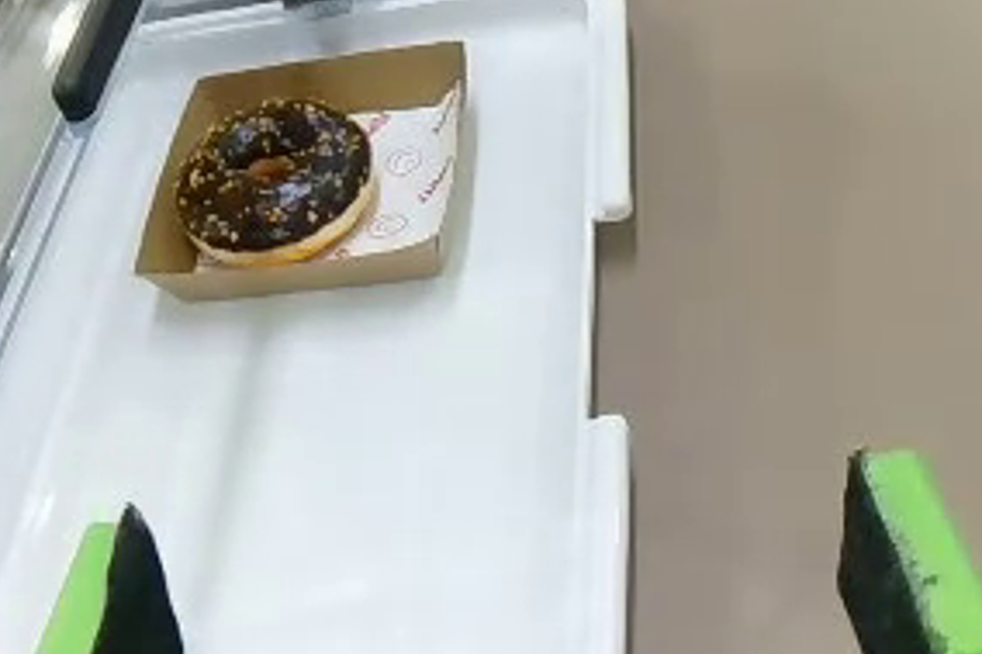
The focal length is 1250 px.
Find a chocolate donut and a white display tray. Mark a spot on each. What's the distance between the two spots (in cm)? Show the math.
Chocolate donut: at (278, 178), depth: about 56.3 cm
White display tray: at (378, 482), depth: about 46.4 cm
Offset across the image: about 12.2 cm
Depth offset = 56.3 - 46.4 = 9.9 cm
Total distance = sqrt(offset across the image^2 + depth offset^2) = sqrt(12.2^2 + 9.9^2) = 15.7 cm
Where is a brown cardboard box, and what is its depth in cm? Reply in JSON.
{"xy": [395, 77], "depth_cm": 60.6}
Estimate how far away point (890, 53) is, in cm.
55.8
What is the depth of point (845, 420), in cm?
43.3
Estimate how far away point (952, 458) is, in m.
0.408
